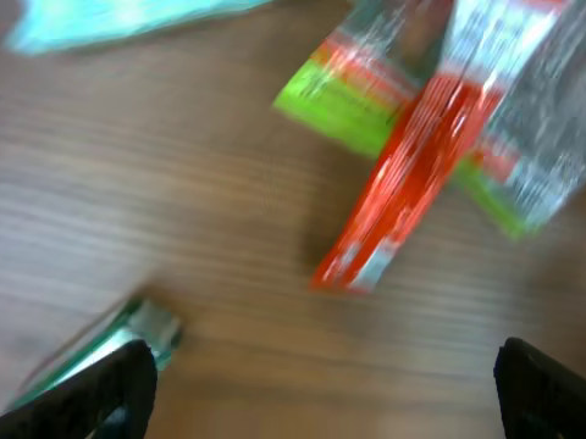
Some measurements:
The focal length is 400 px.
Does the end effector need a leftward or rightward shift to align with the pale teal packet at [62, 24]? Left, that's it.
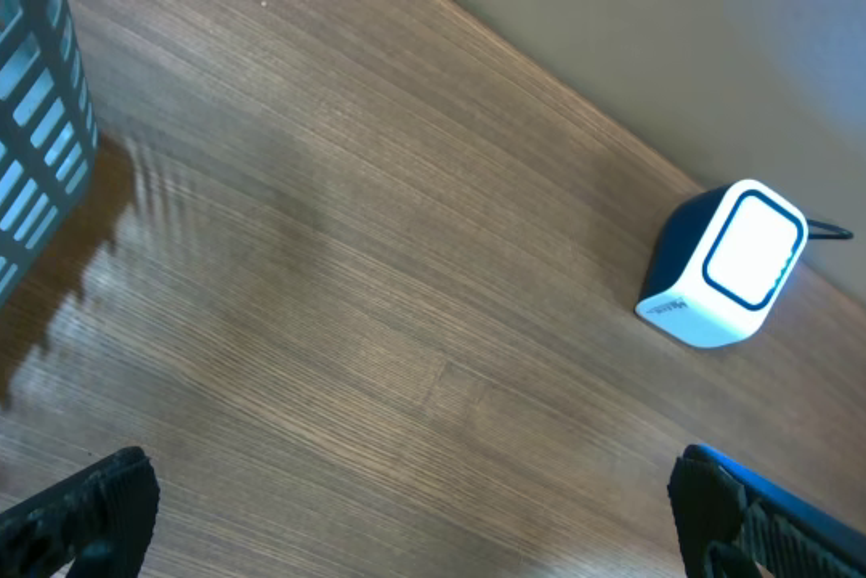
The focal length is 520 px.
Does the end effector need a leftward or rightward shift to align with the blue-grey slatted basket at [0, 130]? Left, that's it.
